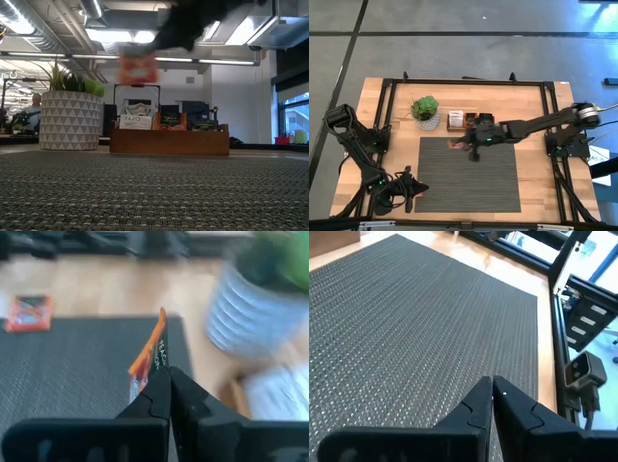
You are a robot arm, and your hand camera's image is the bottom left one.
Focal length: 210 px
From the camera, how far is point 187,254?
Depth: 45.4 cm.
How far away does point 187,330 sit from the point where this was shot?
About 35.0 cm.
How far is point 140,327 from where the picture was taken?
The depth is 34.6 cm.
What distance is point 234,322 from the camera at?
Looks like 27.9 cm.
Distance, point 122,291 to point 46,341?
The distance is about 16.0 cm.
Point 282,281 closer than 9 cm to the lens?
No
